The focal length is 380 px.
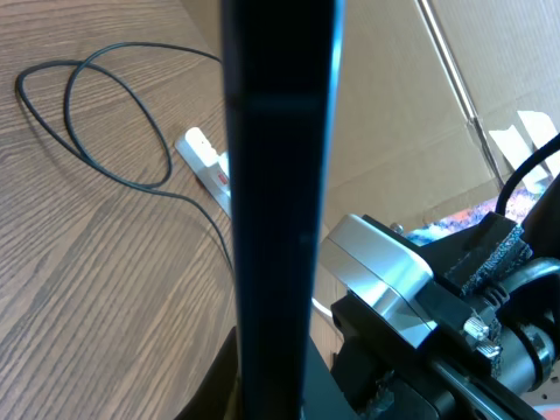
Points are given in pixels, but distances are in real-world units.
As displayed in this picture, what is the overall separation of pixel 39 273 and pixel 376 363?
27.2 centimetres

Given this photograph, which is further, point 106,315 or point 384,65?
point 384,65

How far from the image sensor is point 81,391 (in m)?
0.289

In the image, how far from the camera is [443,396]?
0.148 meters

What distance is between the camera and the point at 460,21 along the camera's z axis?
31.50 inches

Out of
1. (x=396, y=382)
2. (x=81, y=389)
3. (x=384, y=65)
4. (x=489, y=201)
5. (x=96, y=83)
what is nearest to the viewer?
(x=396, y=382)

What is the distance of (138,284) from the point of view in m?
0.385

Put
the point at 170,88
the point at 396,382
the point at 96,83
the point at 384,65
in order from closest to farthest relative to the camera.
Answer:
1. the point at 396,382
2. the point at 96,83
3. the point at 170,88
4. the point at 384,65

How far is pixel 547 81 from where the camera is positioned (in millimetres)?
836

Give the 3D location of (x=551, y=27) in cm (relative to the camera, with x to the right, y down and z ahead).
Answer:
(56.2, -37.8, 78.8)

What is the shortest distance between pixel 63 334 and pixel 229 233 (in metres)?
0.305

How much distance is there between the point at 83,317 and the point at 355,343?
0.248 m

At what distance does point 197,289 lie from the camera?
1.514 ft

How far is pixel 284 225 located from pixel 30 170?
14.36 inches

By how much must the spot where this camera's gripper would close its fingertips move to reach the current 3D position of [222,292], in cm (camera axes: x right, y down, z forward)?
(-7.4, 7.5, 40.7)

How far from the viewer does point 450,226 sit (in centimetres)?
102.7

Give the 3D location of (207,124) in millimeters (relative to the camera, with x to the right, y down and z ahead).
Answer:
(-131, -154, 679)

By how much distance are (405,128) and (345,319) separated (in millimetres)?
817

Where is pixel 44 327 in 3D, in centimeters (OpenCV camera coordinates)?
(-18.1, 9.0, 28.7)

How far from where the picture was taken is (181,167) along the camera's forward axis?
21.54 inches

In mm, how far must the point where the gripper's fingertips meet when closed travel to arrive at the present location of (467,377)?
99

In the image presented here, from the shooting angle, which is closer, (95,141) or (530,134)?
(95,141)

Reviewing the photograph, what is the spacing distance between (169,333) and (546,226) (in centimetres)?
34.7

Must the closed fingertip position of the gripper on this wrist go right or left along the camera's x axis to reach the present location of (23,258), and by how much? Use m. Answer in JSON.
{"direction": "left", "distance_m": 0.201}

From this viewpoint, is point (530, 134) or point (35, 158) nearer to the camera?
point (35, 158)

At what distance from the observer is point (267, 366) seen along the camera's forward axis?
0.060 metres

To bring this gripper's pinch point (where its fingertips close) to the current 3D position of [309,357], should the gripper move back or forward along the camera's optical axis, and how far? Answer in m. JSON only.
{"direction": "back", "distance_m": 0.021}
